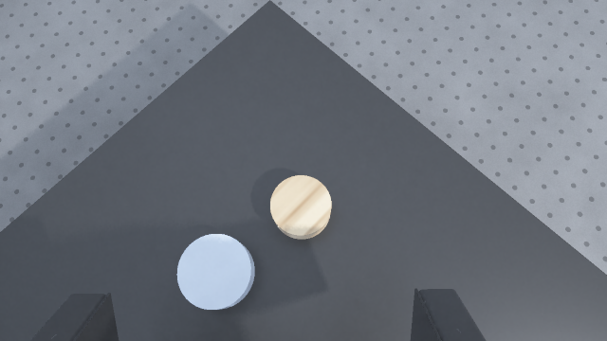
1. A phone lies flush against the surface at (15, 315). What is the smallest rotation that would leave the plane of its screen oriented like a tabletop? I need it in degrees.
0°
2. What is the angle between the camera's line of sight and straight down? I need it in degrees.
17°
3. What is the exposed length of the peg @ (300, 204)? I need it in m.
0.011 m
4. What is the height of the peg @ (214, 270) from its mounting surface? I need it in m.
0.010 m
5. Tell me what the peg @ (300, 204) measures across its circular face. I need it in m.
0.024 m
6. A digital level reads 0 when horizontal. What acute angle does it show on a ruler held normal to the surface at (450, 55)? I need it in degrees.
90°
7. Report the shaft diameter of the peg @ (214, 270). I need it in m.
0.028 m
